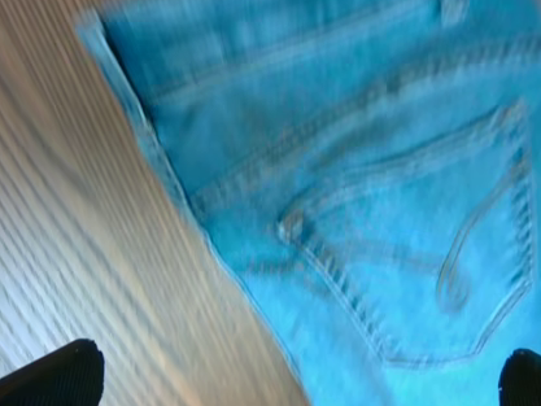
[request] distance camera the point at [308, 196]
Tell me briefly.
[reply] I'd say 9.6 inches.
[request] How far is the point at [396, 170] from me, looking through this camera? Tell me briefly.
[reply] Around 9.6 inches.
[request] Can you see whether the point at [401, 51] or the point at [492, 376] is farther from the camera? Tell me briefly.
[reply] The point at [492, 376] is farther.
